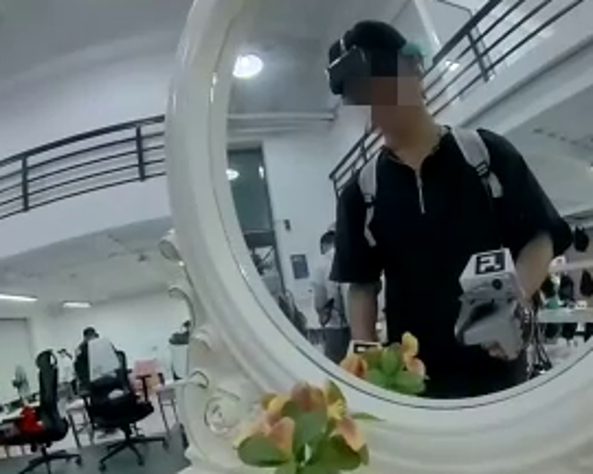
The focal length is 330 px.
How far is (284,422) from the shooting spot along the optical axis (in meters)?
0.20

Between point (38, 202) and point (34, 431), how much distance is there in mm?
2597

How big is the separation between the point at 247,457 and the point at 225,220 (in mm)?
288

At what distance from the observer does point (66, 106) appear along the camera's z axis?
3.86 m

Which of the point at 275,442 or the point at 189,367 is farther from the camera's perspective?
the point at 189,367

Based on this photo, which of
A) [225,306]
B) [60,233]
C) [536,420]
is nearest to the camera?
[536,420]

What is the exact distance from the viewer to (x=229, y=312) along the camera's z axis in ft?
1.16

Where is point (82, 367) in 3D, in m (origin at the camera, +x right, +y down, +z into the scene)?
(-2.081, 1.112, 2.696)

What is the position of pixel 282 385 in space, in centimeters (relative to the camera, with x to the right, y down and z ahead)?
(-1.5, 14.3, 30.3)

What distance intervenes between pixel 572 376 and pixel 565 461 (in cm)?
6.9

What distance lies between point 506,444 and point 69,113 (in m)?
5.01

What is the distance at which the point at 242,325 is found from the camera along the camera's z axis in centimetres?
34.2

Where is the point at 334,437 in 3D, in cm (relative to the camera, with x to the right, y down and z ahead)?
(2.6, 13.0, 18.9)

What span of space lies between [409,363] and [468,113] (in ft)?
12.29

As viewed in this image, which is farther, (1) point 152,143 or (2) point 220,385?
(1) point 152,143

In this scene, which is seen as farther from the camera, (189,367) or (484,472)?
(189,367)

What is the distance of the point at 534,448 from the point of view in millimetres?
178

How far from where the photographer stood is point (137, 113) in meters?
3.95

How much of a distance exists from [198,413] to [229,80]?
17.55 inches

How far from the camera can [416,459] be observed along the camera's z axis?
0.22 metres

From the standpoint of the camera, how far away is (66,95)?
12.804 ft

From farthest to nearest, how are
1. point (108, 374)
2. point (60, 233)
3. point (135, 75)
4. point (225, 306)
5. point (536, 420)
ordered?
point (135, 75), point (60, 233), point (108, 374), point (225, 306), point (536, 420)

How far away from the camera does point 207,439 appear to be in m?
0.37
